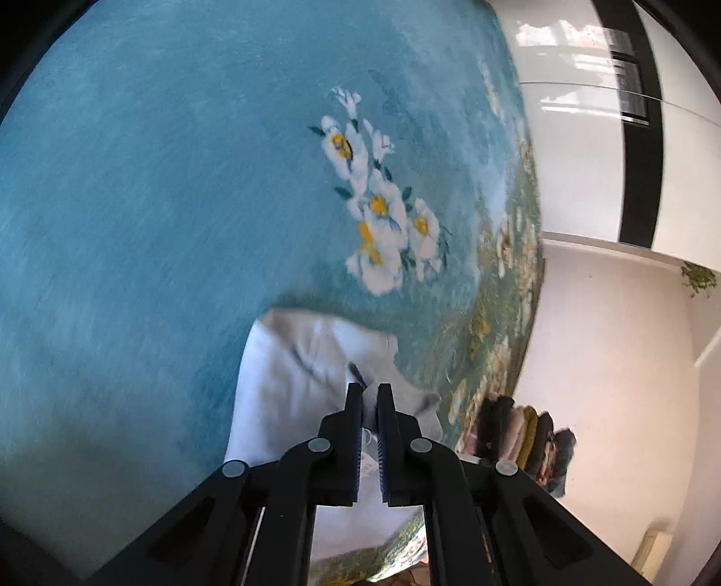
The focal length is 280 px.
Input: What's the distance to pixel <192, 432> from the camera position? I need it in cm.
Output: 13.9 centimetres or so.
Input: Which is farther from the spot the photo was taken from, pixel <523, 263> or pixel <404, 354>?
Output: I'd go with pixel <523, 263>.
Input: Please determine whether pixel <376, 147> is closer to the camera than pixel <469, 396>.
Output: yes
Input: Is pixel <362, 223> more remote from the camera than pixel <459, 439>?
Output: no
